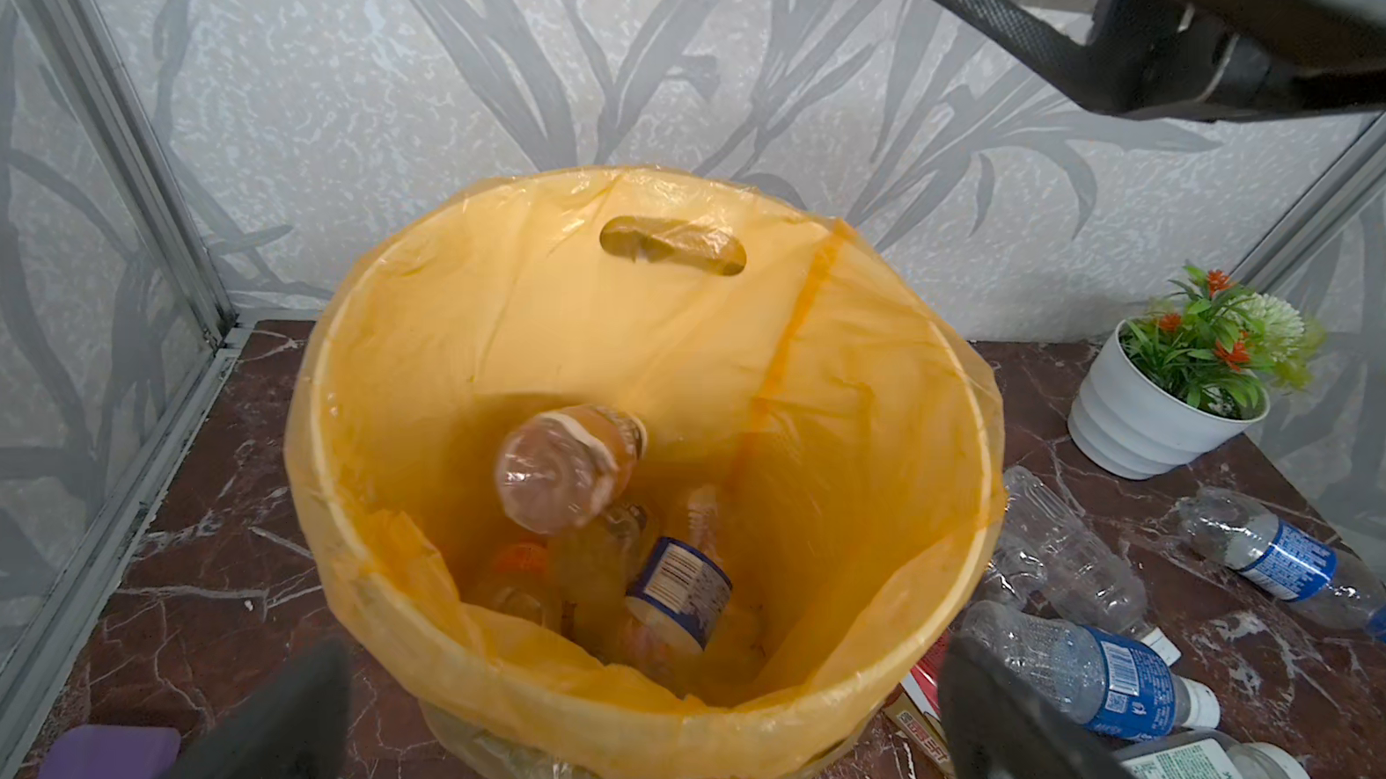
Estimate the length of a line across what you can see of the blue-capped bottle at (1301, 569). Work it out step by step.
Real size ≈ 5.6 cm
Edge pixels: (1284, 600), (1318, 541)
Size in the image = sqrt((1318 - 1284)^2 + (600 - 541)^2) = 68 px
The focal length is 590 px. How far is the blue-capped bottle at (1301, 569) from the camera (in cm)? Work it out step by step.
Depth = focal length * real size / size in the image = 590 * 5.6 / 68 = 48.6 cm
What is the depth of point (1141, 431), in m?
0.565
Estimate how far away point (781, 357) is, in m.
0.362
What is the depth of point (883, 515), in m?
0.285
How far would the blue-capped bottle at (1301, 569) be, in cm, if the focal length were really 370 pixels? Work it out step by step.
Depth = focal length * real size / size in the image = 370 * 5.6 / 68 = 30.5 cm
